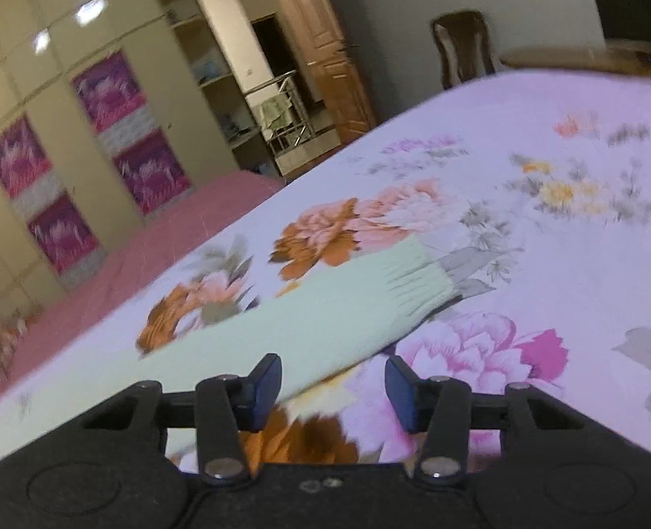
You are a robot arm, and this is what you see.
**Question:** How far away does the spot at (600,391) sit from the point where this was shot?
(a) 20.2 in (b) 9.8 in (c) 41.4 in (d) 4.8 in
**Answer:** d

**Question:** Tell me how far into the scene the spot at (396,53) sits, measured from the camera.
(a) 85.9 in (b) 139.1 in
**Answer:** a

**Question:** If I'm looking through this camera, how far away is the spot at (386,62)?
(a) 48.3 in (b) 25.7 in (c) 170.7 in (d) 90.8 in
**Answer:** d

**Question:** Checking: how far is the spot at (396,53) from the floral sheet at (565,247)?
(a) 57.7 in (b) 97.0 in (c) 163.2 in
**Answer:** b

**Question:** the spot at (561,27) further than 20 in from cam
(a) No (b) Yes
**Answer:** b

